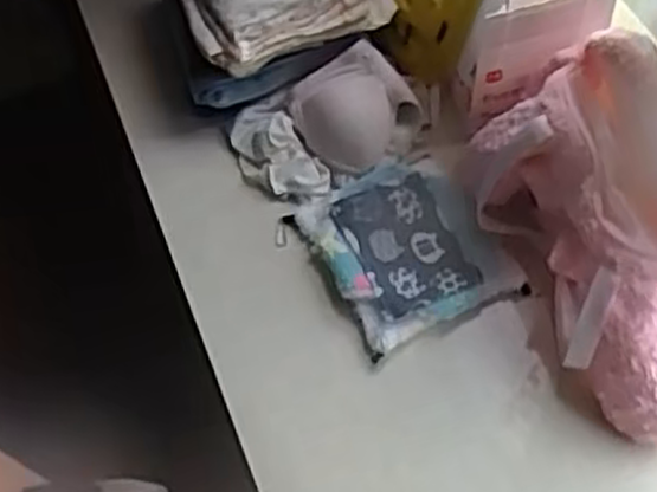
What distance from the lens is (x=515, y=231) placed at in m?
1.071

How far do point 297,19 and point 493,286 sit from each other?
39.8 cm

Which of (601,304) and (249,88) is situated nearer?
(601,304)

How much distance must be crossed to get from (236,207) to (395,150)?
212 mm

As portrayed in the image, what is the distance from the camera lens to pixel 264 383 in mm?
1031

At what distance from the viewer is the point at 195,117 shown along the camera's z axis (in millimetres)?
1260

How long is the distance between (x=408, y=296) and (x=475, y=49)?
0.305 m

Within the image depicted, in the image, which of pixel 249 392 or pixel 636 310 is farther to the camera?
pixel 249 392

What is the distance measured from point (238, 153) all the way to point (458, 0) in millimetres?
339

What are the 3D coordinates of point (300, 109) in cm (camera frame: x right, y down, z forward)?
(-3.7, -17.9, 120.7)

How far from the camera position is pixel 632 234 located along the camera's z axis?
89.8cm

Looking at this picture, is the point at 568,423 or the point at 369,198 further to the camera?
the point at 369,198

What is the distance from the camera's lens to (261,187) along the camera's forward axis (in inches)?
46.08

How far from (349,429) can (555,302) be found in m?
0.272

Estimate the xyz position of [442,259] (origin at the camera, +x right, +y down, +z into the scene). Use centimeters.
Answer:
(13.1, 1.5, 106.7)

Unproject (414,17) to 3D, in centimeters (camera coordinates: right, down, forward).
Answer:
(11.3, -30.0, 119.5)

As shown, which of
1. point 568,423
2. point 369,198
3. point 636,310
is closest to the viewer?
point 636,310

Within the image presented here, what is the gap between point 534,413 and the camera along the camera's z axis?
1000 millimetres

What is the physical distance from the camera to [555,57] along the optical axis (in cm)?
103.9

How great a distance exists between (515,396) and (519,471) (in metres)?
0.087

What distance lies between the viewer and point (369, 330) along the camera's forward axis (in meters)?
1.032

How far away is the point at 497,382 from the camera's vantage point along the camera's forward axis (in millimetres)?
1011

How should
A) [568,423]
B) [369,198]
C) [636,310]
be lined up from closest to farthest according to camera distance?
1. [636,310]
2. [568,423]
3. [369,198]
